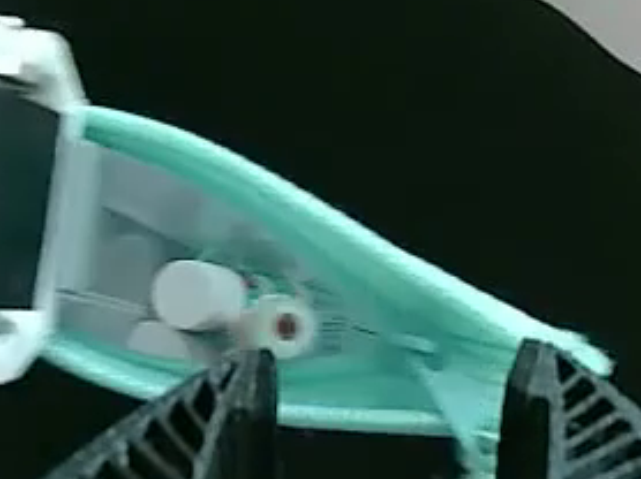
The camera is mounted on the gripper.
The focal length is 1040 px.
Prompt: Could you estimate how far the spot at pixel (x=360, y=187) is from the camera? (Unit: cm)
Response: 41.8

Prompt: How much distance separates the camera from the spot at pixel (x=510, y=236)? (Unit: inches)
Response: 16.1

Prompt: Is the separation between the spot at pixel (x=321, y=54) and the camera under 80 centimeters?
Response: yes

